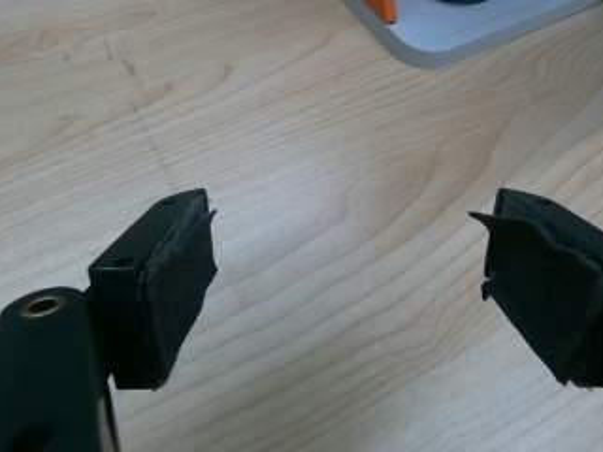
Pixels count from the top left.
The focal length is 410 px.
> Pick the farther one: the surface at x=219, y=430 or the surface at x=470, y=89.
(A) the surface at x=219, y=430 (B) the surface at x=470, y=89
B
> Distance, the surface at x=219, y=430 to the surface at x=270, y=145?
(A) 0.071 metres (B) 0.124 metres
B
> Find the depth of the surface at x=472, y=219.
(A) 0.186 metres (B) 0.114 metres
A
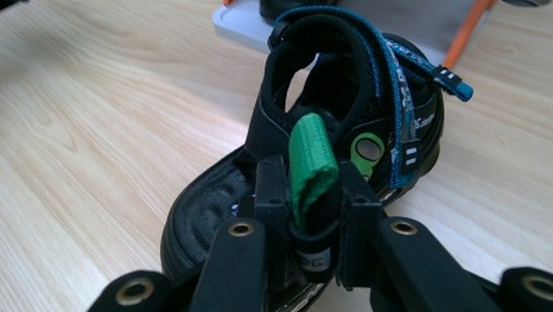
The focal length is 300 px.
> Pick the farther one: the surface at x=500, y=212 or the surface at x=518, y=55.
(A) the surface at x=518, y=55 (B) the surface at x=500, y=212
A
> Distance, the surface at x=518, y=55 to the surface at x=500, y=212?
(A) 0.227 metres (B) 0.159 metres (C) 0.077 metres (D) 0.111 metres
B
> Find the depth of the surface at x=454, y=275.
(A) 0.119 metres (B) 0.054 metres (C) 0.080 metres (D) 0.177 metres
B
